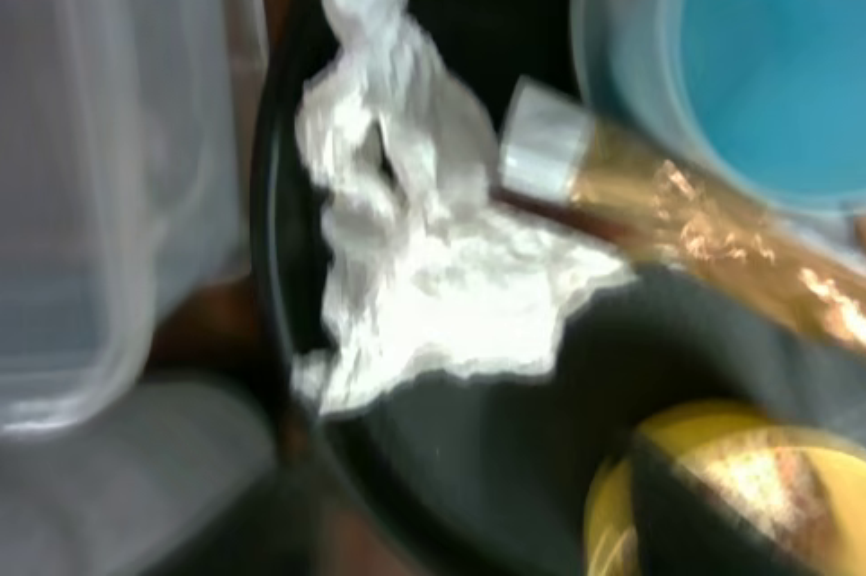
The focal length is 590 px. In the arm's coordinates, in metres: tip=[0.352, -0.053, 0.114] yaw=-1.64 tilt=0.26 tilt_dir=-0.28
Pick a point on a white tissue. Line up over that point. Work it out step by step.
White tissue: pixel (462, 279)
Going straight down, the gripper lands at: (462, 296)
Error right in the picture: about 0.001 m
Error up in the picture: about 0.007 m
Picture right, in the arm's axes = (cos(yaw), sin(yaw)) = (cos(-1.64), sin(-1.64)) = (-0.069, -0.998)
Picture up, in the arm's axes = (-sin(yaw), cos(yaw)) = (0.998, -0.069)
Move = error right * picture right + error up * picture up = 0.001 * (-0.069, -0.998) + 0.007 * (0.998, -0.069) = (0.007, -0.001) m
Goal = tip + move = (0.352, -0.053) + (0.007, -0.001) = (0.359, -0.054) m
Distance to move = sqrt(0.007^2 + (-0.001)^2) = 0.007 m
Lined up to begin with (within 0.02 m)? 0.007 < 0.02, so yes
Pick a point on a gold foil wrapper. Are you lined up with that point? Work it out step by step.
Gold foil wrapper: pixel (698, 226)
Going straight down, the gripper lands at: (462, 296)
Error right in the picture: about 0.067 m
Error up in the picture: about 0.027 m
Picture right, in the arm's axes = (cos(yaw), sin(yaw)) = (cos(-1.64), sin(-1.64)) = (-0.069, -0.998)
Picture up, in the arm's axes = (-sin(yaw), cos(yaw)) = (0.998, -0.069)
Move = error right * picture right + error up * picture up = 0.067 * (-0.069, -0.998) + 0.027 * (0.998, -0.069) = (0.022, -0.069) m
Goal = tip + move = (0.352, -0.053) + (0.022, -0.069) = (0.374, -0.122) m
Distance to move = sqrt(0.022^2 + (-0.069)^2) = 0.072 m
Lined up (within 0.02 m)? 0.072 >= 0.02, so no
